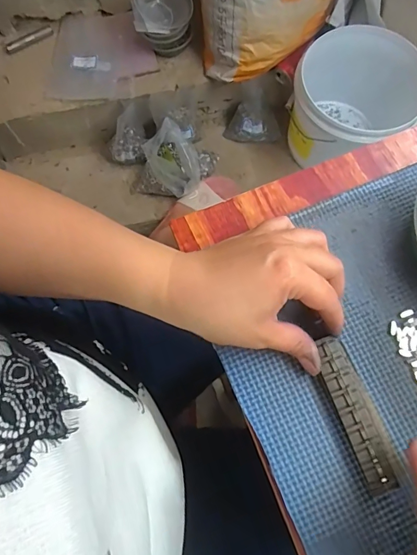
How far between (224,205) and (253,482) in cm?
30.0

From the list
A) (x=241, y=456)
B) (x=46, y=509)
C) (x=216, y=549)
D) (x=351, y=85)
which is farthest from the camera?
(x=351, y=85)

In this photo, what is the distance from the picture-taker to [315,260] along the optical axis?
0.926 ft

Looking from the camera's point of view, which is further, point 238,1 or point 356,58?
point 356,58

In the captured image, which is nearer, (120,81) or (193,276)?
(193,276)

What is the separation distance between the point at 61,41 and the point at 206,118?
42.1 cm

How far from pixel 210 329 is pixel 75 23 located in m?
1.018

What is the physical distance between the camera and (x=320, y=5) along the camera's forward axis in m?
0.762

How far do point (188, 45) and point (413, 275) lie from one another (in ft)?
2.715

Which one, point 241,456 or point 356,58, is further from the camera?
point 356,58

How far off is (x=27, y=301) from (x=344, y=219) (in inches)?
12.36

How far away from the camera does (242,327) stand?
27.1cm

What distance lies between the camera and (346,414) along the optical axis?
11.85 inches

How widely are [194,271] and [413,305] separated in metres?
0.175

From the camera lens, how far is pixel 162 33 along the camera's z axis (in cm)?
82.3

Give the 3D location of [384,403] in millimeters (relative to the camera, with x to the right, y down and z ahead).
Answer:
(125, 86, 314)

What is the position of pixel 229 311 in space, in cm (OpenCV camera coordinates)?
(1.3, 1.9, 26.7)

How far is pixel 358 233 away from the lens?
33.4 centimetres

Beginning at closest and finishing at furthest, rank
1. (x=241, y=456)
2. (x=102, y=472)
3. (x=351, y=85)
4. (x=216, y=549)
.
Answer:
1. (x=102, y=472)
2. (x=216, y=549)
3. (x=241, y=456)
4. (x=351, y=85)

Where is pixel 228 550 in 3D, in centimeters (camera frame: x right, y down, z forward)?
(1.8, 24.8, 43.7)

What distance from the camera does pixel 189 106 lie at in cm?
96.8

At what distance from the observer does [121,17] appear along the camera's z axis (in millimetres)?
960

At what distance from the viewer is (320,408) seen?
1.024 feet
